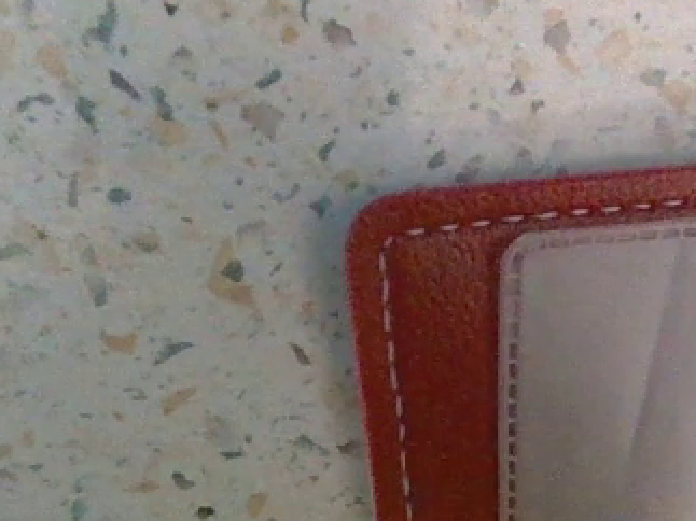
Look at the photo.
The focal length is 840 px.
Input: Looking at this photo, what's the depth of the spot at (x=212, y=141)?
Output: approximately 78 mm
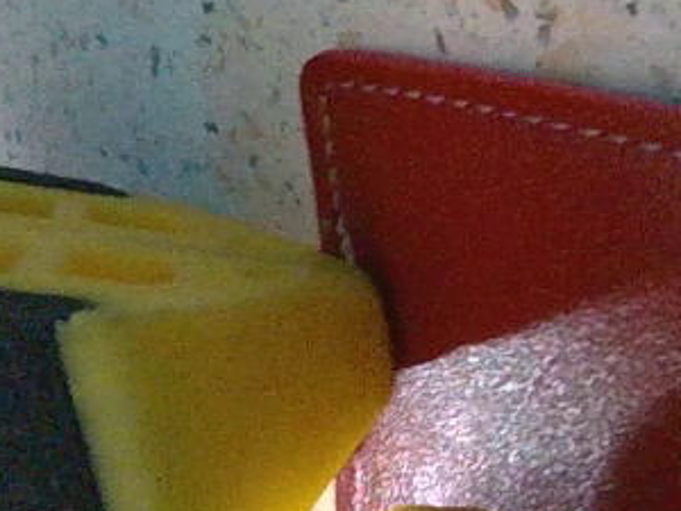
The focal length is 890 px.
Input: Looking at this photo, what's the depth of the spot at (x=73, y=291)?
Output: approximately 75 mm
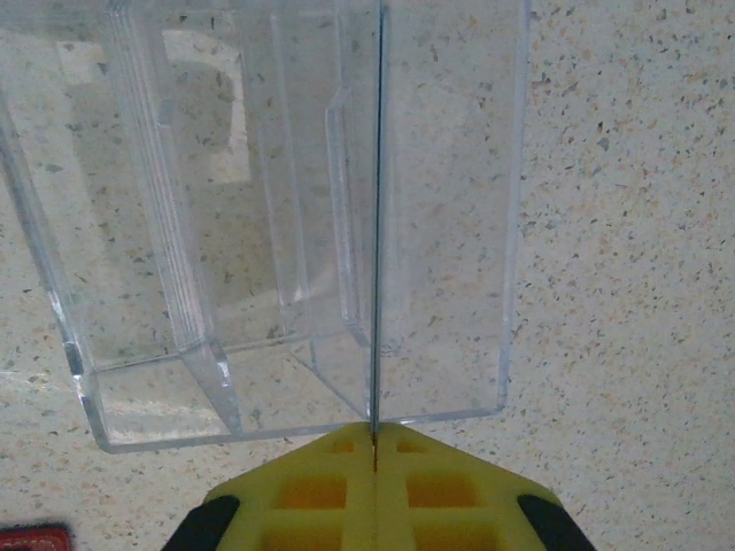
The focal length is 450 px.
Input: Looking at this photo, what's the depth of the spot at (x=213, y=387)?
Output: approximately 160 mm
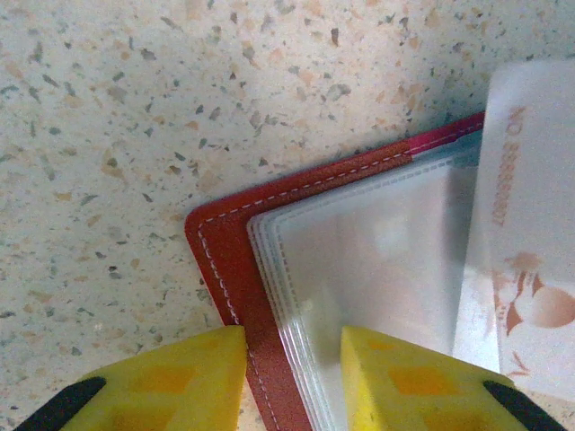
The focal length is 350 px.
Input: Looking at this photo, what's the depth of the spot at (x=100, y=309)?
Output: approximately 83 mm
